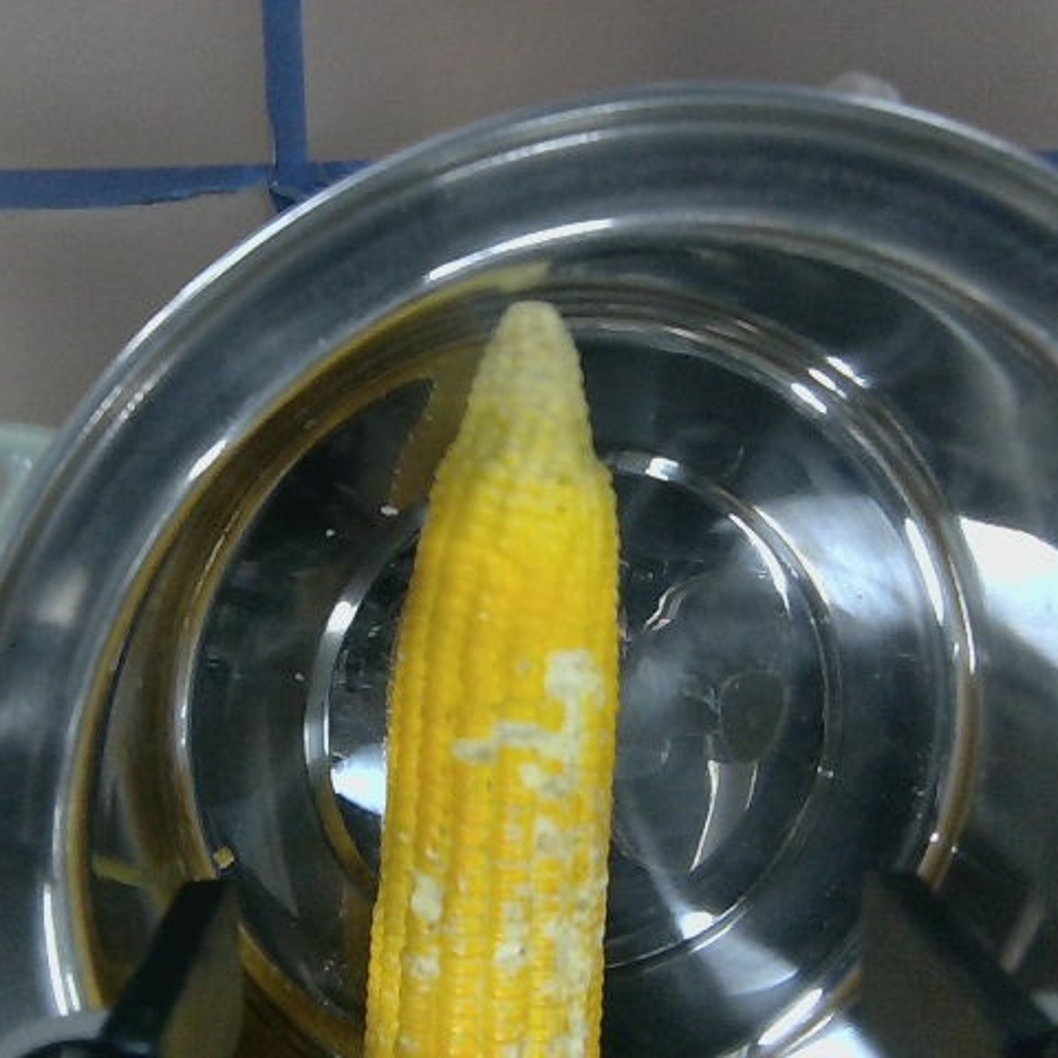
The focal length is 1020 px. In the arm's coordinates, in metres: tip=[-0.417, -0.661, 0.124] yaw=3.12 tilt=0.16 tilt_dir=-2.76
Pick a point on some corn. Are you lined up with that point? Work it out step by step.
Corn: pixel (488, 915)
Going straight down, the gripper lands at: (506, 833)
Gap right in the image ≈ -0.004 m
Gap up in the image ≈ -0.015 m
Image right, in the arm's axes = (cos(yaw), sin(yaw)) = (cos(3.12), sin(3.12)) = (-1.000, 0.022)
Image up, in the arm's axes = (-sin(yaw), cos(yaw)) = (-0.022, -1.000)
Move = gap right × image right + gap up × image up = -0.004 × (-1.000, 0.022) + (-0.015) × (-0.022, -1.000) = (0.004, 0.015) m
Target = tip + move = (-0.417, -0.661) + (0.004, 0.015) = (-0.413, -0.646) m
Length of the move = √(0.004² + 0.015²) = 0.016 m
Lined up (within 0.02 m)? 0.016 < 0.02, so yes
